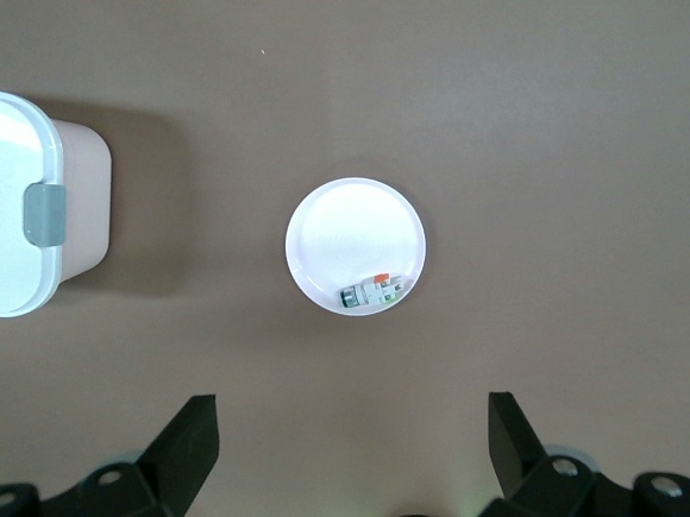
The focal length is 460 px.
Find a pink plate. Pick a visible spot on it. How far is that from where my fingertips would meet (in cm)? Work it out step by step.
Where the fingertips would meet: at (353, 401), depth ≈ 16.4 cm
Pink plate: at (345, 238), depth ≈ 61.8 cm
Forward = object depth - fingertip depth = 61.8 - 16.4 = 45.4 cm
Right of the fingertips ≈ -4.0 cm
Down from the fingertips ≈ -5.4 cm
Total distance = sqrt(forward^2 + right^2 + down^2) = sqrt(45.4^2 + (-4.0)^2 + (-5.4)^2) = 45.9 cm
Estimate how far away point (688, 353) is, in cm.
63.4
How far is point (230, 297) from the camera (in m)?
0.640
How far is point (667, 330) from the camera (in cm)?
63.1
